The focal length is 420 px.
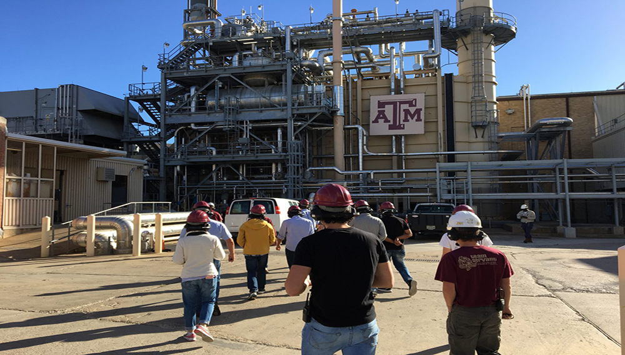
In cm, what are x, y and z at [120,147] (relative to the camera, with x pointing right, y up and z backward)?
(-1538, 243, -3341)

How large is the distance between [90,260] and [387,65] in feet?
86.5

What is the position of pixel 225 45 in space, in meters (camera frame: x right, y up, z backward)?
(-6.34, 9.63, -30.56)

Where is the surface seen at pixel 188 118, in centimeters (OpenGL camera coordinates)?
(-811, 386, -2731)

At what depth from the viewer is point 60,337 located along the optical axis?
520cm

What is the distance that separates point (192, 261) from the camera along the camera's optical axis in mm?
5219

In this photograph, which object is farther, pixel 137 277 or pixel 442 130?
pixel 442 130

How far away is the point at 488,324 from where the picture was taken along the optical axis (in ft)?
11.1

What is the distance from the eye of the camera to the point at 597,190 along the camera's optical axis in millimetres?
28594

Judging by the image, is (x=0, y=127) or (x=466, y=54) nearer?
(x=0, y=127)

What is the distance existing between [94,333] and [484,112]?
27.2 metres

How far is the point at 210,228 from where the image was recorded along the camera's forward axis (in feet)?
21.3

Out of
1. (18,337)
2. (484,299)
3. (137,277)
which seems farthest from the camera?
(137,277)

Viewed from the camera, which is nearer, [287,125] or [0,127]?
[0,127]

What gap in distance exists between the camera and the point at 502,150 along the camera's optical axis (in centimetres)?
3139

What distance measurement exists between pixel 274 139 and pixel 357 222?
73.4 feet

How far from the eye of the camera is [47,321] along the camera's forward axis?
5.88 metres

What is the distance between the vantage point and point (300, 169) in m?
25.8

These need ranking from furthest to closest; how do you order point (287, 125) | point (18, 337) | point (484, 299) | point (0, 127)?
1. point (287, 125)
2. point (0, 127)
3. point (18, 337)
4. point (484, 299)

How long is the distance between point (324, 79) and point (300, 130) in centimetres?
774

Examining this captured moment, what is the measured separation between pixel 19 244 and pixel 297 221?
40.3 ft

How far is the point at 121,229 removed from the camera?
44.3 ft

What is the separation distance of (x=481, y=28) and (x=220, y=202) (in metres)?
20.9
